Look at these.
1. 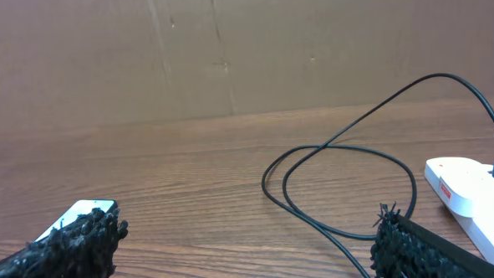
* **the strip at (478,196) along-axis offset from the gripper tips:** 14 cm
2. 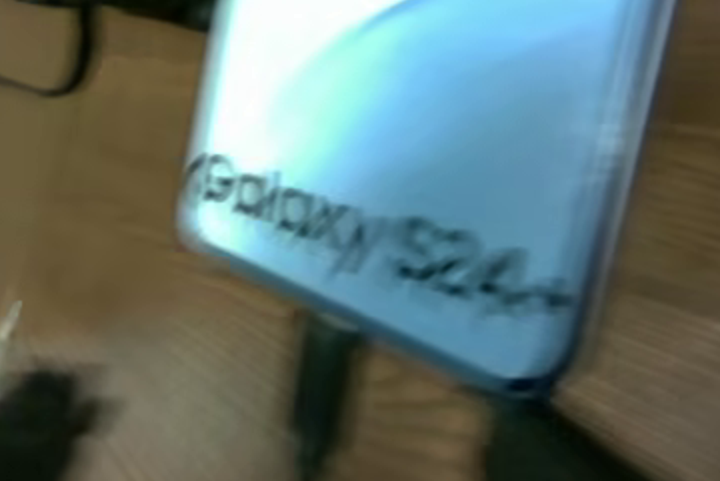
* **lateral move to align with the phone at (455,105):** Right: 2 cm
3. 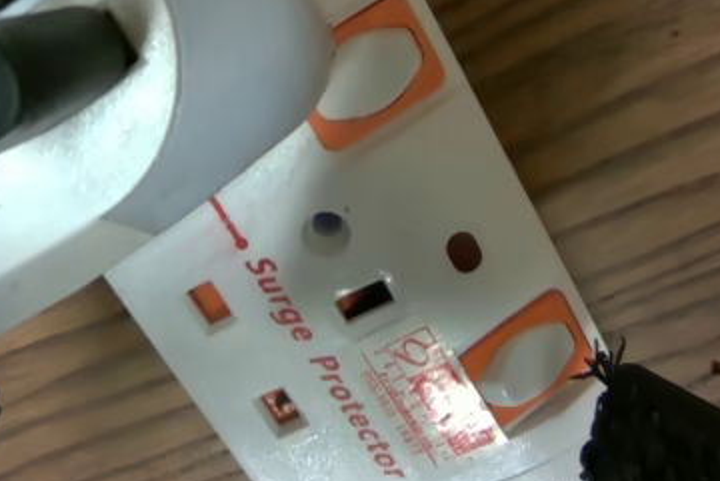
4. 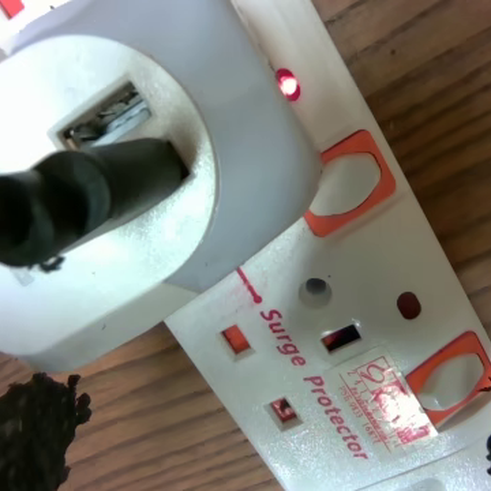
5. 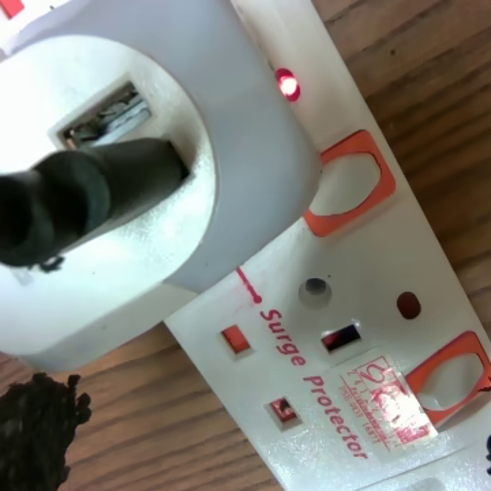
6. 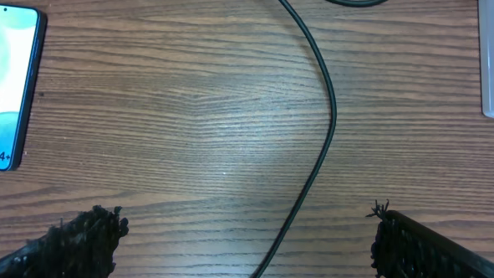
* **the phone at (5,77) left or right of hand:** Left
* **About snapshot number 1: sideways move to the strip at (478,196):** Right: 22 cm
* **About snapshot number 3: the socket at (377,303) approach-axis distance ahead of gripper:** 1 cm
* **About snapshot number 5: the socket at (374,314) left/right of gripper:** Right
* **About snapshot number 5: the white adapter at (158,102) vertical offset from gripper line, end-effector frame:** Up: 6 cm
